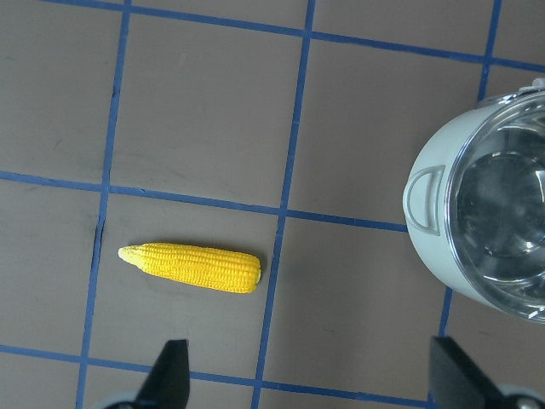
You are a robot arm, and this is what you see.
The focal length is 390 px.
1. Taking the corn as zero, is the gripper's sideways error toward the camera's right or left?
right
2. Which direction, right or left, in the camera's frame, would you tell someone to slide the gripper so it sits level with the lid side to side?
right
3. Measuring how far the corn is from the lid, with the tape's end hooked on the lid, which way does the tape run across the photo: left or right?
left
